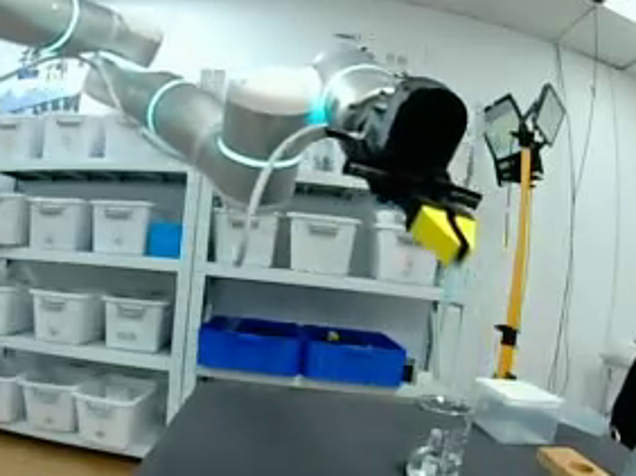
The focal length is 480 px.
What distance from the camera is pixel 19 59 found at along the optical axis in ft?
7.982

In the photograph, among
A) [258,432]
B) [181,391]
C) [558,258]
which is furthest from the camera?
[558,258]

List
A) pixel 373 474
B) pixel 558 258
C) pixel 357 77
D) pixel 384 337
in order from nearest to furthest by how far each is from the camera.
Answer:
pixel 373 474
pixel 357 77
pixel 384 337
pixel 558 258

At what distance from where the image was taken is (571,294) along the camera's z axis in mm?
2517

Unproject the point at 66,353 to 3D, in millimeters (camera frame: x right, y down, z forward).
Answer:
(-1078, 475, 1802)

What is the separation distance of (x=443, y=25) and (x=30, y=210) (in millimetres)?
2467

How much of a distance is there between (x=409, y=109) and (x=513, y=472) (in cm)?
41.0

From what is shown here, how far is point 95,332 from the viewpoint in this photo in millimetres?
1961

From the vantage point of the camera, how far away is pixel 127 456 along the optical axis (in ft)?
6.266

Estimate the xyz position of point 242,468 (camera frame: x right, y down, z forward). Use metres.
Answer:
(-0.069, 0.225, 0.424)

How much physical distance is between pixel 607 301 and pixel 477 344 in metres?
0.973

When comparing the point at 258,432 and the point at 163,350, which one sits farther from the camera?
the point at 163,350

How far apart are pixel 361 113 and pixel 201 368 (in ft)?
5.214

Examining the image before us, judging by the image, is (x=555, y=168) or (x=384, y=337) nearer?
(x=384, y=337)

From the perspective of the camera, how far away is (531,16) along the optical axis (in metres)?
2.470

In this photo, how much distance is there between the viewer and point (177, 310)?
6.138 ft

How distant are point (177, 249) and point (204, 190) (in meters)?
0.275

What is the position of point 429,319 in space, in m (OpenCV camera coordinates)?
(0.605, 0.411, 2.481)

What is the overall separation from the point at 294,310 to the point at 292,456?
2.003m

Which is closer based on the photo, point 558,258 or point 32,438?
point 32,438

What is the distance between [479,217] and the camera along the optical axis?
8.228ft

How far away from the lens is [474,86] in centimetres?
259.1

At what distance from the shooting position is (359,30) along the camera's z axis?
2575mm
